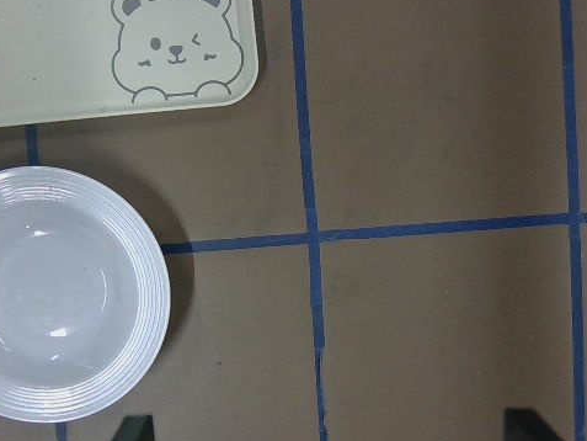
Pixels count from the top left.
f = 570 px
Find the distance between the spot at (35, 38) and the plate at (42, 309).
roughly 9.5 in
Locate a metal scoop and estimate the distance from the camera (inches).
I can't see the metal scoop here.
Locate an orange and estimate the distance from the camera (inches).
This photo doesn't show any orange.
